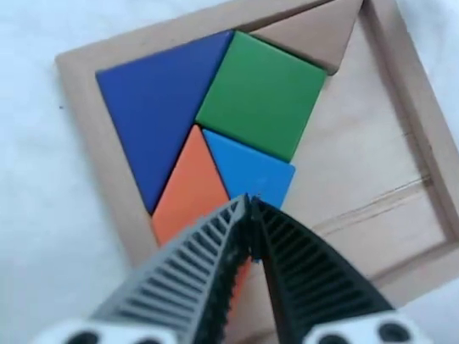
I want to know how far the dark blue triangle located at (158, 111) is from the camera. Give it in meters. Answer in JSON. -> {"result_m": 0.13}
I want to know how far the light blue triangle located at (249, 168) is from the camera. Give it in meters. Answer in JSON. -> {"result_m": 0.13}
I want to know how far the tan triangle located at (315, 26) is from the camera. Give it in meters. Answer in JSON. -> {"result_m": 0.14}
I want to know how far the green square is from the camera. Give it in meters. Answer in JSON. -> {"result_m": 0.14}
